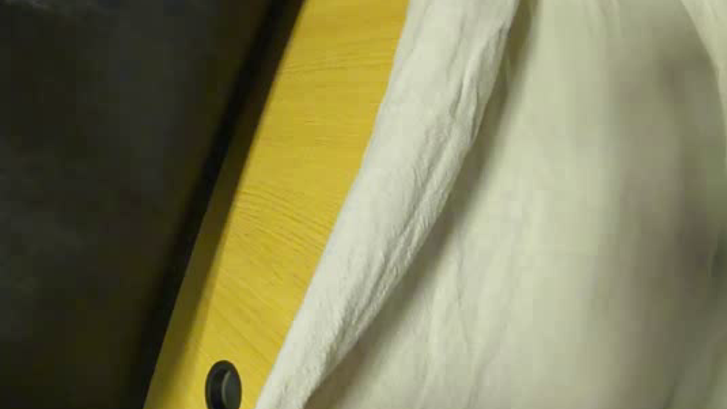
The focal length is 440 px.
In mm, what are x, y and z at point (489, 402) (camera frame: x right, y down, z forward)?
(49, 77, 137)

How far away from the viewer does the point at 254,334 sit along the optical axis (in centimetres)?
26.2

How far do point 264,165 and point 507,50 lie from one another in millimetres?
199

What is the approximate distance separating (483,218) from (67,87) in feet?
0.805

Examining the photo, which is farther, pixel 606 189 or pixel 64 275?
pixel 64 275

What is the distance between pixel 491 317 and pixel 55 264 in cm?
26.3

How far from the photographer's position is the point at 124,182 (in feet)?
0.865

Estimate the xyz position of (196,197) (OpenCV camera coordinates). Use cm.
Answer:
(-13.0, -0.8, 32.2)

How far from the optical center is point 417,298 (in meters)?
0.159

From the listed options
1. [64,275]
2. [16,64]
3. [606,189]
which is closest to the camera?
[606,189]

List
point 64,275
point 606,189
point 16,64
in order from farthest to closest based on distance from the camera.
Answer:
point 64,275, point 16,64, point 606,189

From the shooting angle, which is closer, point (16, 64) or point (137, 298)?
point (16, 64)

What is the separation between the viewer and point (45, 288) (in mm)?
228

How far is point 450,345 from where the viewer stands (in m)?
0.150

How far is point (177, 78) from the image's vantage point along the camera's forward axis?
0.275 meters

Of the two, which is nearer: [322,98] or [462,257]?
[462,257]

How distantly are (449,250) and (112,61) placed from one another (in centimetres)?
23.9

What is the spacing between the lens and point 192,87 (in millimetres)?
287

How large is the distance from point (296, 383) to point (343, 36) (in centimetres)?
26.4

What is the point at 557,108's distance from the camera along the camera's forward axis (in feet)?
0.508

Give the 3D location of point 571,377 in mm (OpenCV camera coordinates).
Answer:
(75, 61, 126)

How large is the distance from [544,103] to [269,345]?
21.5 cm

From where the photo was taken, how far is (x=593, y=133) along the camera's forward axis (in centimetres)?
14.6
